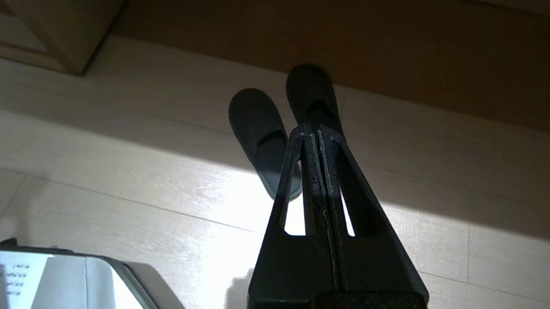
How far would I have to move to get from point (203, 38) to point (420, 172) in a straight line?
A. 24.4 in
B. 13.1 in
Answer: A
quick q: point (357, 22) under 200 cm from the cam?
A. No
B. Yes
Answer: B
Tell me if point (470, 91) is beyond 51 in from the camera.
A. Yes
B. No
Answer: B
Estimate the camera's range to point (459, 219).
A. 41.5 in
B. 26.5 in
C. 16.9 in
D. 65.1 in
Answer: B
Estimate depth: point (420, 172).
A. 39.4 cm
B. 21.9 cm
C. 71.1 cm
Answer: C
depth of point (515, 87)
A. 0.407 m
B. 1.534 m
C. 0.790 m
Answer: C
